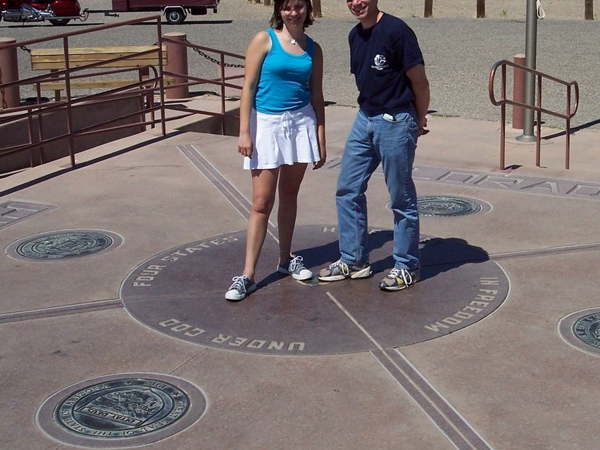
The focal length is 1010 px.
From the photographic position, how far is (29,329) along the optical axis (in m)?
5.86

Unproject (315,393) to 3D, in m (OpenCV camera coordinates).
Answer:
(0.08, 0.82, 4.96)

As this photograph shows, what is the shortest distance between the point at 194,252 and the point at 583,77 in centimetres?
1030

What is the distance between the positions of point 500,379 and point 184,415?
1558 millimetres

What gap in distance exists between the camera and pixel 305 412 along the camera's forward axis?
477 centimetres

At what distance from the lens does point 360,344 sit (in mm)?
5506

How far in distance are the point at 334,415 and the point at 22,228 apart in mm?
3864

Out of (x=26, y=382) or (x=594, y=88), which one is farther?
(x=594, y=88)

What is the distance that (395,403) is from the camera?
15.9 feet

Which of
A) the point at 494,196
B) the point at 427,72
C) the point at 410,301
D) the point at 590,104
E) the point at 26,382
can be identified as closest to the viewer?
the point at 26,382

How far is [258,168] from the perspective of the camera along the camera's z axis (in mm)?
6099

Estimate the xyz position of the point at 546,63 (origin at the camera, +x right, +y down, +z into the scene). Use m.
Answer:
(4.22, -2.76, 16.96)

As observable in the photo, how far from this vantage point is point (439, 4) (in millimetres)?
28785

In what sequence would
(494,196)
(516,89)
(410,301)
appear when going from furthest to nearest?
(516,89) → (494,196) → (410,301)

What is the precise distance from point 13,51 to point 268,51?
7.20 m

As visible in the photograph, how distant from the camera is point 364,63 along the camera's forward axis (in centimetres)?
589

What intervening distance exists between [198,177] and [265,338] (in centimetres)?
374

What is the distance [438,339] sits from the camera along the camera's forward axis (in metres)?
5.56

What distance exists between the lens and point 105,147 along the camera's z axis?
10.4 m

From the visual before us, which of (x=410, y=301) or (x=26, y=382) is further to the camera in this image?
(x=410, y=301)

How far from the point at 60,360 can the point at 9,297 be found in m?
1.12

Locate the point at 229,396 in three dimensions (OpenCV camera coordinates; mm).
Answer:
(-338, 825, 4970)

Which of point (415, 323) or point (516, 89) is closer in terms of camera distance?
point (415, 323)
